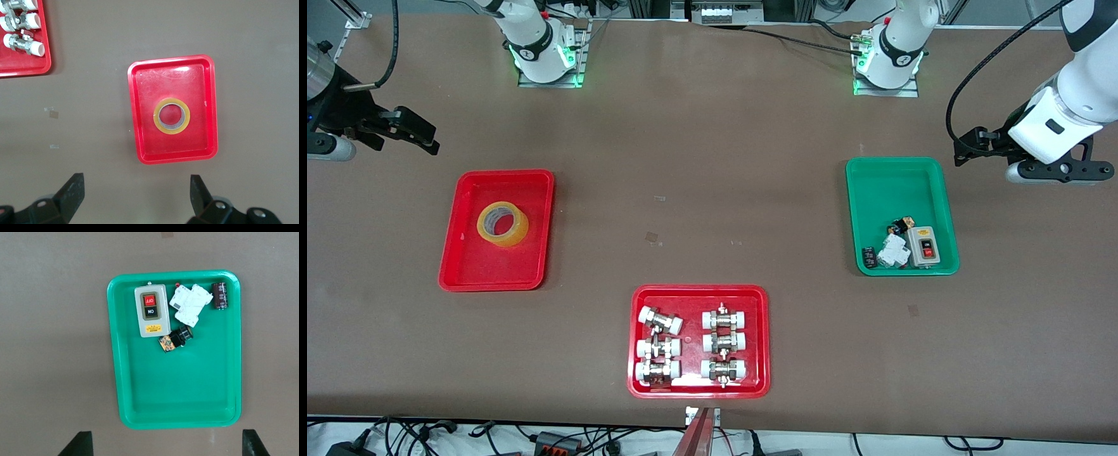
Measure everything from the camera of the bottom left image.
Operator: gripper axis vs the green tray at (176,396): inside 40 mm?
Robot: nope
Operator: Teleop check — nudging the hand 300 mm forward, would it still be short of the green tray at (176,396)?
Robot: yep
